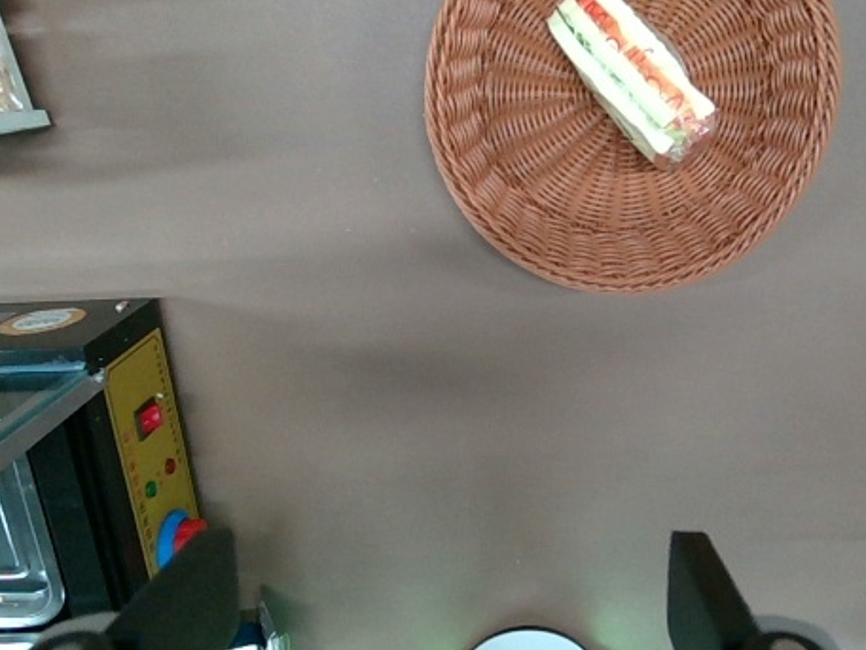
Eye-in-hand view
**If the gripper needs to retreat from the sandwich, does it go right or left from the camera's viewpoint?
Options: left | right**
left

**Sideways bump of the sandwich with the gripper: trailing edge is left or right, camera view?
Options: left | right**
left

